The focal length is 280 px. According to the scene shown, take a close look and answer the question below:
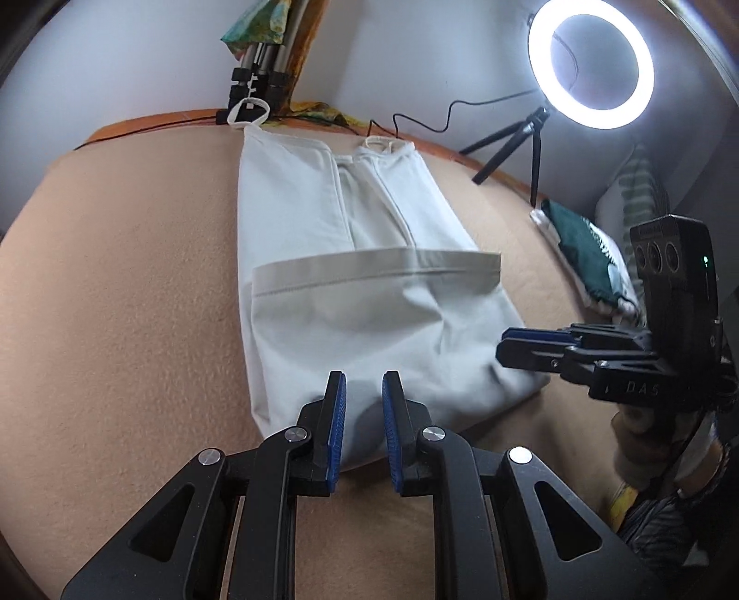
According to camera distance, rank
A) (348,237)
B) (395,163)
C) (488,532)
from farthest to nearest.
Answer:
1. (395,163)
2. (348,237)
3. (488,532)

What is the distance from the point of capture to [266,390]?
0.117 m

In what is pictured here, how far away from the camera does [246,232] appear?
0.172 meters

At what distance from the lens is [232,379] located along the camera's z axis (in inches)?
4.85

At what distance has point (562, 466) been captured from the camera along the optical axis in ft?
0.491

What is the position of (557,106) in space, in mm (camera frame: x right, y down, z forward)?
(315, -323, 293)

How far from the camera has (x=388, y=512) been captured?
0.109 meters

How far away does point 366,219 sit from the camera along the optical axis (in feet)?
0.729

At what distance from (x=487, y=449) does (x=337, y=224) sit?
186 millimetres

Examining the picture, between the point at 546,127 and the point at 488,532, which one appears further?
the point at 546,127

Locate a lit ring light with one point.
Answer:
(591, 69)

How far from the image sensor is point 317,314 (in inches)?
5.70

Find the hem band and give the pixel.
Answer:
[377, 268]

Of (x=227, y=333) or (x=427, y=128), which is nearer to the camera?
(x=227, y=333)

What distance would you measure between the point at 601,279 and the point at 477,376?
0.895 ft

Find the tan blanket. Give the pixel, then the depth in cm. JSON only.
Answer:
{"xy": [120, 296], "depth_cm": 12.2}

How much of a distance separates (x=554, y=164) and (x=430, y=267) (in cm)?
66.1

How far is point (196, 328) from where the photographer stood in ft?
0.428

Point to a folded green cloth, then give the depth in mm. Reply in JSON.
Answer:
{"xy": [587, 249], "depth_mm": 300}

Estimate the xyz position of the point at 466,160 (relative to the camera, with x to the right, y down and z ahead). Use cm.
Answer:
(19.2, -27.2, 46.0)

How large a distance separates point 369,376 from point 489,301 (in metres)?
0.126
